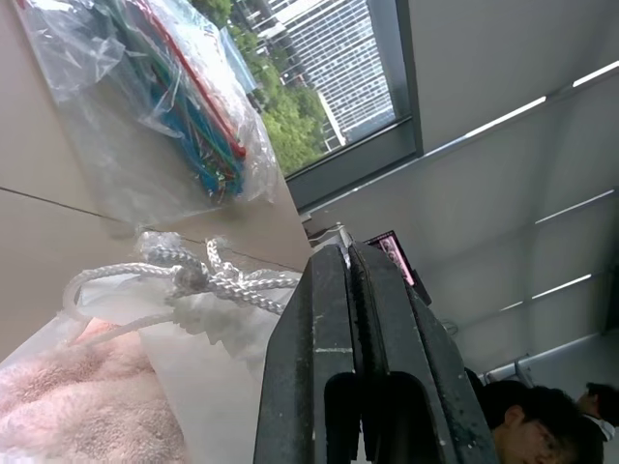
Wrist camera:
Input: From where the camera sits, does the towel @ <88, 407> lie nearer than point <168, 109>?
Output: Yes.
